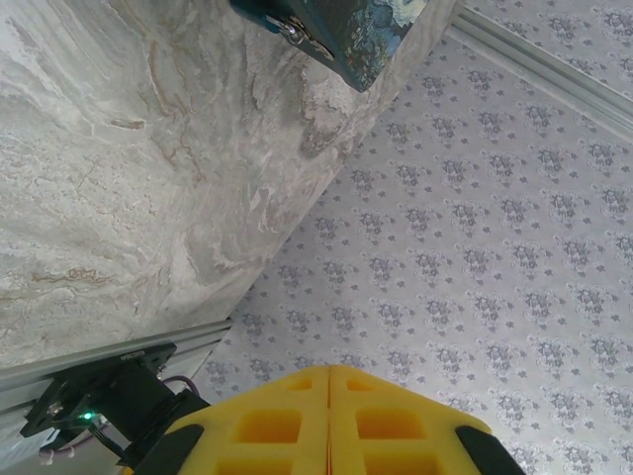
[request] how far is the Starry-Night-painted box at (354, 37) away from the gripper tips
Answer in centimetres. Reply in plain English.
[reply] Measured at the fingertips, my distance to the Starry-Night-painted box at (354, 37) is 20.5 cm.
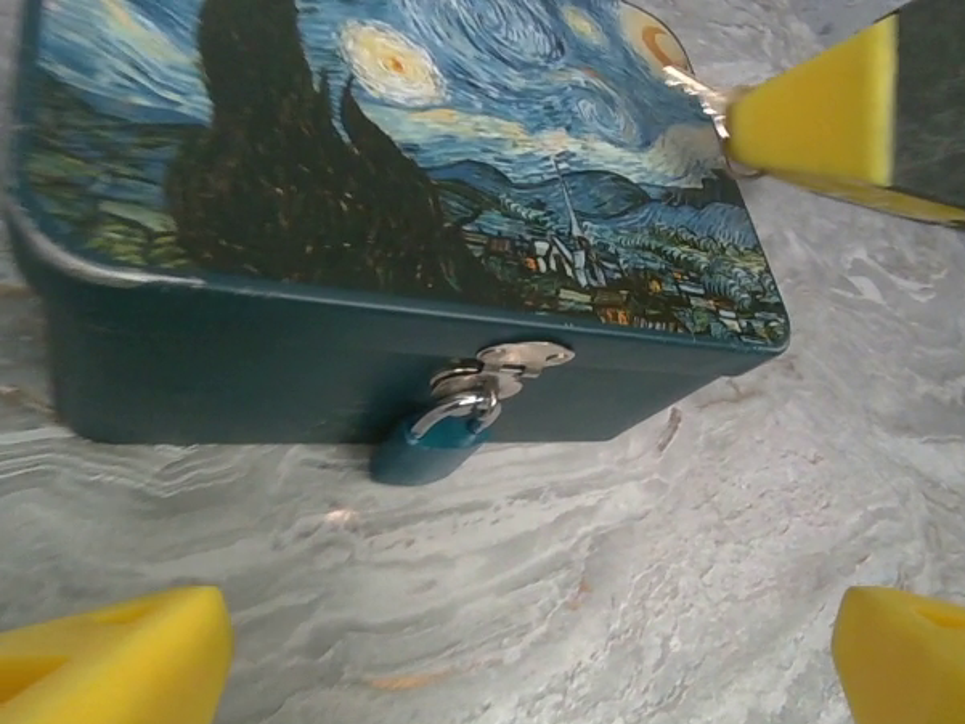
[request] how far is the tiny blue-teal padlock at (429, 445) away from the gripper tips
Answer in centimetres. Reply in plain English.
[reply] Measured at the fingertips, my distance to the tiny blue-teal padlock at (429, 445) is 7.1 cm.
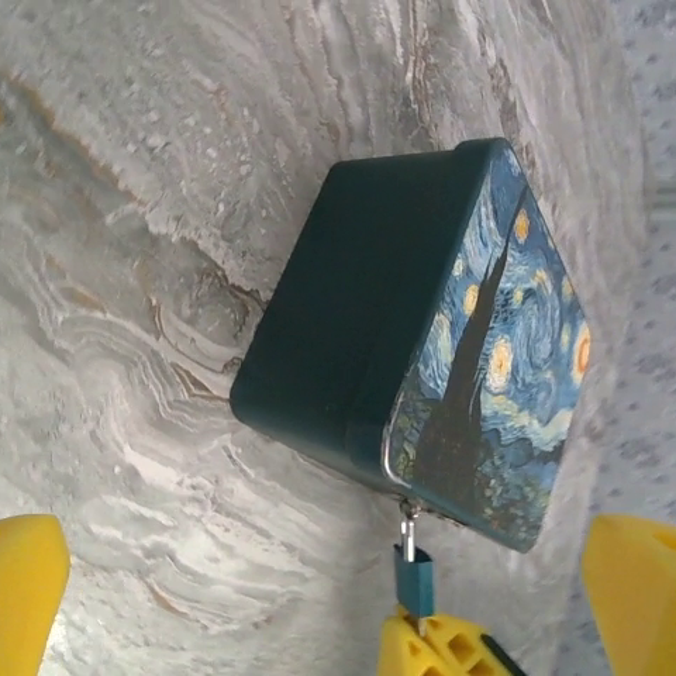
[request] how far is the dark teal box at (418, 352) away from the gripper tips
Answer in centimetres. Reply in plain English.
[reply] Measured at the fingertips, my distance to the dark teal box at (418, 352) is 9.0 cm.
